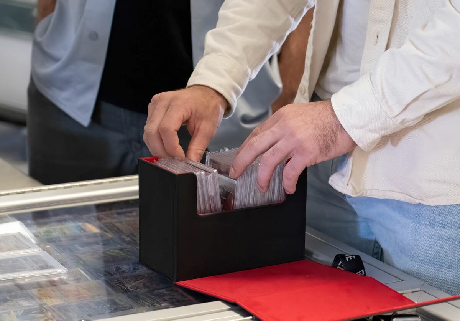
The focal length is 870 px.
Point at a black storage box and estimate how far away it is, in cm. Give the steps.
Position in the image: (213, 231)
Edge pixels: (138, 219), (304, 240)
Span in the image = √((304 − 138)² + (240 − 219)²) = 167 px
True span ≈ 18.0 cm
Distance from the camera = focal length × true span ÷ span in the image = 870 × 18.0 ÷ 167 = 93.8 cm
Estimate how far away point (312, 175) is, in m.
1.191
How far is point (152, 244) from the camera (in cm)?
94.8
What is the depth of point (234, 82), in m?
1.130
